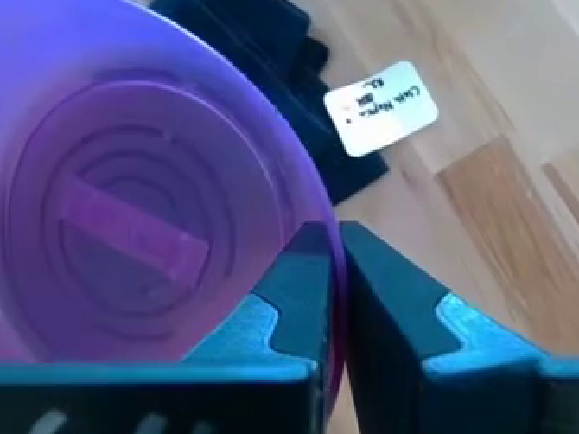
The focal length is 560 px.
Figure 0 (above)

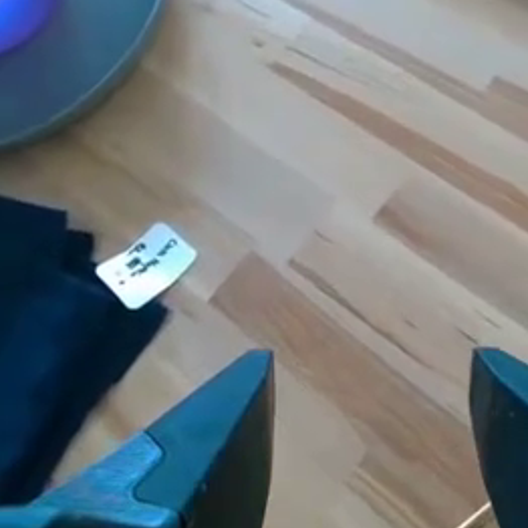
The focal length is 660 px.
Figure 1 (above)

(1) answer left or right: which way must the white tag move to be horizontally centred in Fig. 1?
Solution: right
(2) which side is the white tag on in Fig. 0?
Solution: right
